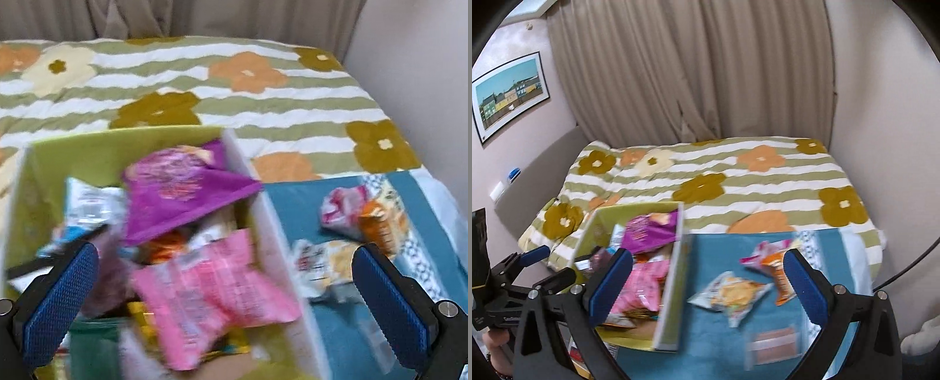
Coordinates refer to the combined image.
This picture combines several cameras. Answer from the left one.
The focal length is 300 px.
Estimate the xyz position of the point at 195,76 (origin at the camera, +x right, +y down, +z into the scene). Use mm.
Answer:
(-142, -419, 1053)

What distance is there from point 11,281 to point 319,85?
1212mm

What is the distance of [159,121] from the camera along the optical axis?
2.844 ft

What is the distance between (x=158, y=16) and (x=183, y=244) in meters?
1.259

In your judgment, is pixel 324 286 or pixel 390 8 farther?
pixel 390 8

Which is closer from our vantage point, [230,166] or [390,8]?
[230,166]

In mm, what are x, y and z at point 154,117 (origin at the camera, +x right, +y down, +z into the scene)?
(-241, -217, 878)

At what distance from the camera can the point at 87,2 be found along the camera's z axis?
104.9 centimetres

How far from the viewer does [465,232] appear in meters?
0.453

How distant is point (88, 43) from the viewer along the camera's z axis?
106.1 centimetres

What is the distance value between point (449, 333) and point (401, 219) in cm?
42.9

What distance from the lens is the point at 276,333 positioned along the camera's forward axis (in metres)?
0.279

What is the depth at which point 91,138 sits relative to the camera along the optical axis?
0.341 metres

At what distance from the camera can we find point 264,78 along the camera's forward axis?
1.113m

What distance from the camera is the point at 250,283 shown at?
10.27 inches

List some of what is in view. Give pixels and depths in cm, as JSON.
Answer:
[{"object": "striped floral quilt", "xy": [139, 94], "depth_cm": 94.2}, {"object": "orange pack", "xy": [379, 226], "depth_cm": 41.8}, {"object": "white-and-yellow chip bag", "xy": [325, 260], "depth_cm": 36.1}, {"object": "purple bag", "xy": [178, 192], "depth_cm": 30.0}, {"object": "pink-white pack", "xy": [340, 207], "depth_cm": 46.7}, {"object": "pink bag", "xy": [212, 295], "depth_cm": 26.0}]

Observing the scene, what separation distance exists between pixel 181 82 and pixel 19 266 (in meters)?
0.918
